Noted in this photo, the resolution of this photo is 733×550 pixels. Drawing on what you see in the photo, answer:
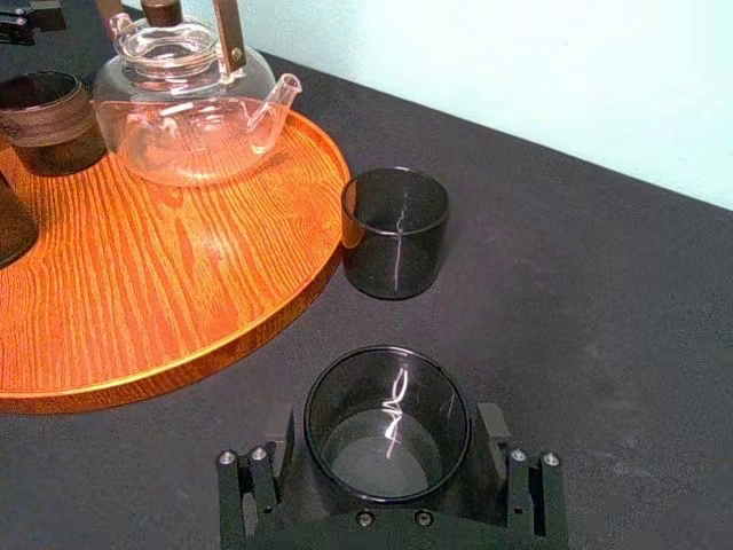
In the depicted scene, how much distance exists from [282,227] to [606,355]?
230mm

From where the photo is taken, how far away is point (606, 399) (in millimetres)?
245

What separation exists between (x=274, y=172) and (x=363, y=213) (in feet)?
0.369

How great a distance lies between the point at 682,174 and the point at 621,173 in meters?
0.046

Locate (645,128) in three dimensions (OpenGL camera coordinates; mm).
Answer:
(230, 127, -372)

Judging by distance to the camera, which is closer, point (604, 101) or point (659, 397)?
point (659, 397)

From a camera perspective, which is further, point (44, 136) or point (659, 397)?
point (44, 136)

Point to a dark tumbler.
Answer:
[395, 233]

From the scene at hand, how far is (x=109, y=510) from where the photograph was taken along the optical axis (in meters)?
0.204

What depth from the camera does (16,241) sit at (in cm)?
30.3

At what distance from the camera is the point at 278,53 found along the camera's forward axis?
0.559m

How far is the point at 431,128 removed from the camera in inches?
17.19

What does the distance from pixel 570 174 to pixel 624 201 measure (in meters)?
0.049

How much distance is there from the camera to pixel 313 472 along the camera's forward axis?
216mm

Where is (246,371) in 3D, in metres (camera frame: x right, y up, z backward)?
(-0.069, -0.051, -0.254)

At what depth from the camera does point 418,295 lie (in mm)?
293

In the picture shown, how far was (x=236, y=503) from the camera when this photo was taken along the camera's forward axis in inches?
5.56

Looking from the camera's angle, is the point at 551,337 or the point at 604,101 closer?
the point at 551,337

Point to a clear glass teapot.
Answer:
[196,115]
